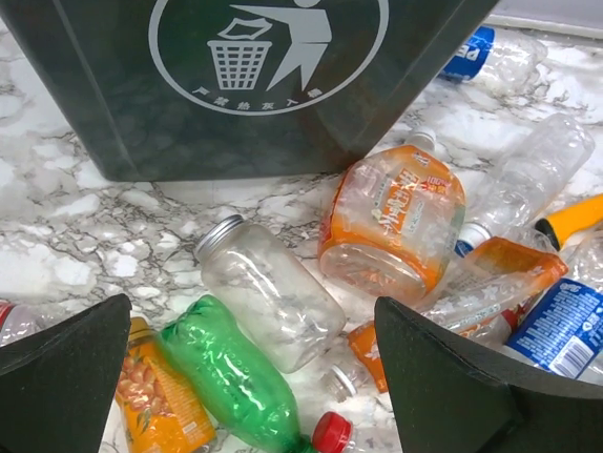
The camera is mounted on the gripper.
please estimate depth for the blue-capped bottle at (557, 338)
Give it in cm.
32.8 cm
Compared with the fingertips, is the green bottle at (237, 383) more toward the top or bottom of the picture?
bottom
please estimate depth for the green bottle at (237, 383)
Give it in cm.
30.4 cm
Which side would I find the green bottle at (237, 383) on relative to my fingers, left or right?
left
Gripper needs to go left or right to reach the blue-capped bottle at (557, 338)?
right
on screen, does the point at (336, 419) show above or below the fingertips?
below
